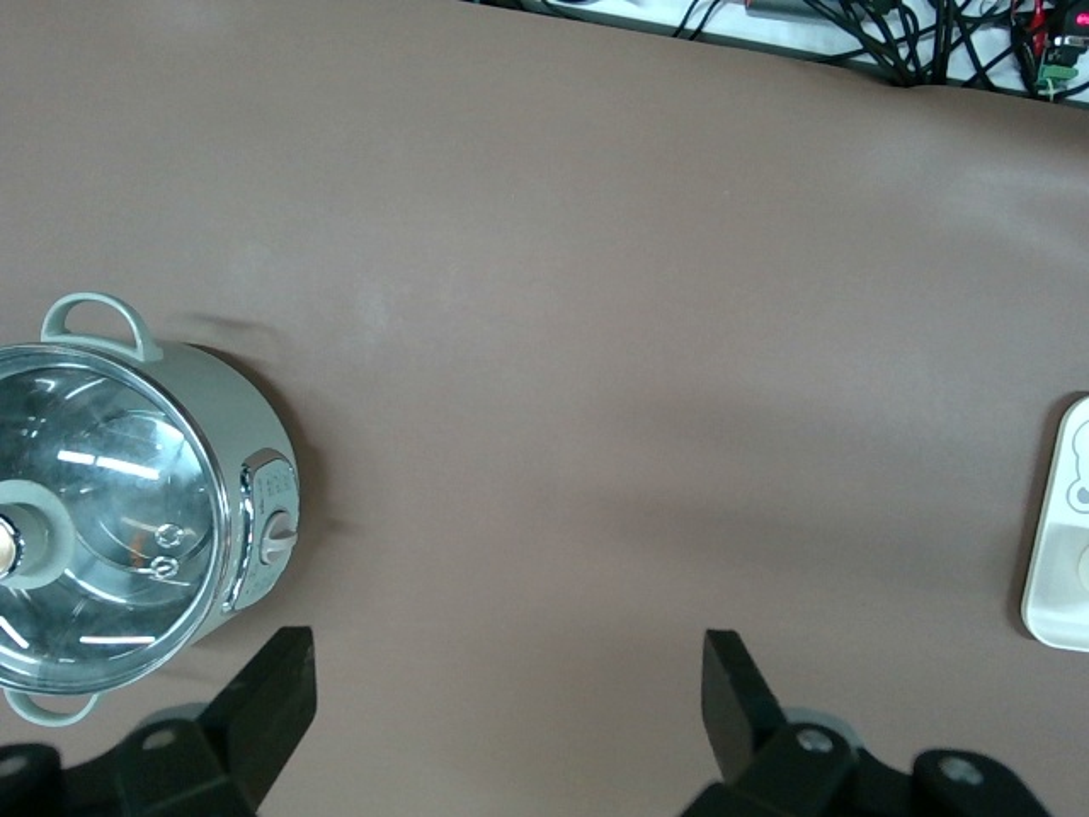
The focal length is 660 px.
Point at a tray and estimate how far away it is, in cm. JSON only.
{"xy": [1064, 564], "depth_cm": 56.2}
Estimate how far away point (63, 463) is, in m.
0.500
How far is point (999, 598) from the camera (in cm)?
56.9
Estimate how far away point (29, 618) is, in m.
0.483
